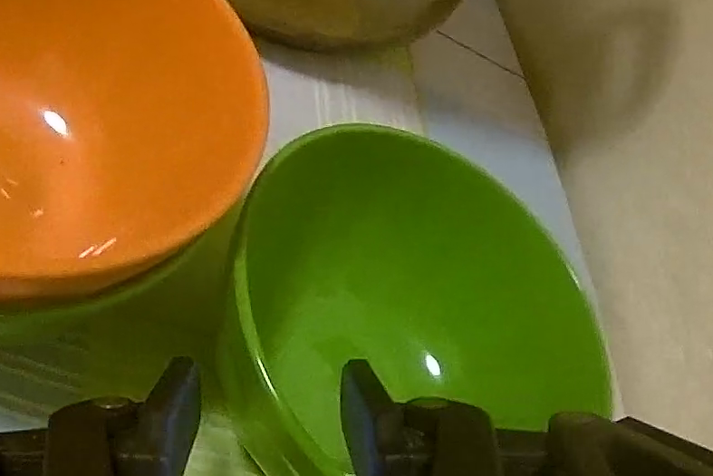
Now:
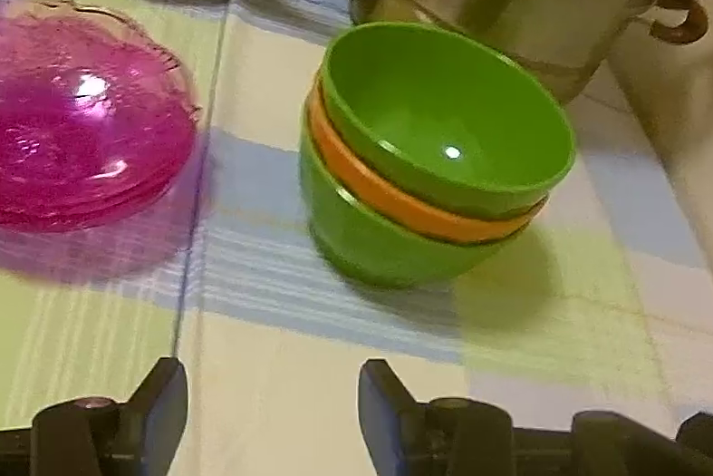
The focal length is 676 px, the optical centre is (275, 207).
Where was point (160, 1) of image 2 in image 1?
out of view
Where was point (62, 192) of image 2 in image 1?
out of view
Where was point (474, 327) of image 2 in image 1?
hidden
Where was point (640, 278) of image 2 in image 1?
hidden
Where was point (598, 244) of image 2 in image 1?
hidden
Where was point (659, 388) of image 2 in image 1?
out of view
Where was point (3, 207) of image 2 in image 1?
out of view
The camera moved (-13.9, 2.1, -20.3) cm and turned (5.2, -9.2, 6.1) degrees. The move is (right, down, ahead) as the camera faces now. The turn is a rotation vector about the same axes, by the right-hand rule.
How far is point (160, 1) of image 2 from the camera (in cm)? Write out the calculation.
Match in image 1: out of view, so can't triangulate
Estimated depth: about 56.8 cm
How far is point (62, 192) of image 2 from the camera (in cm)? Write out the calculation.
Match in image 1: out of view, so can't triangulate
Estimated depth: about 37.7 cm
